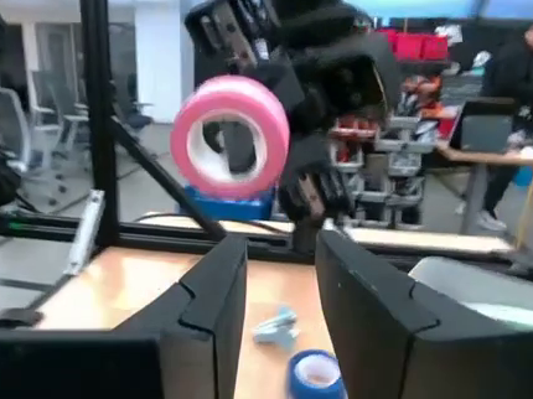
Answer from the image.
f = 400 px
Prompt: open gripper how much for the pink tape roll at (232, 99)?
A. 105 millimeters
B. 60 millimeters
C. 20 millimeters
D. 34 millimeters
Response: B

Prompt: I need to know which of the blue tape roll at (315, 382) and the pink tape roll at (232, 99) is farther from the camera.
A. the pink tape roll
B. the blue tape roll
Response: B

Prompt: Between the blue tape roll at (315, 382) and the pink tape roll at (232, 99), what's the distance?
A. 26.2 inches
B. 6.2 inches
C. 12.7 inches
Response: C

